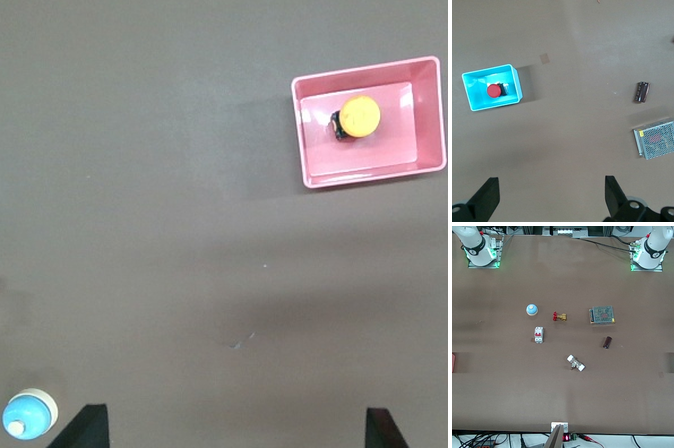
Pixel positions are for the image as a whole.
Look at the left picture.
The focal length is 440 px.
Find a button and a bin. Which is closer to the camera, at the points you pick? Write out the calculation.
Button: pixel (362, 116), depth ≈ 42.1 cm
Bin: pixel (426, 122), depth ≈ 46.5 cm
Compare the depths: 42.1 < 46.5
Closer to the camera: button
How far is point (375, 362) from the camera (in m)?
0.560
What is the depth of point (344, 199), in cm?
52.0
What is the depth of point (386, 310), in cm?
54.6
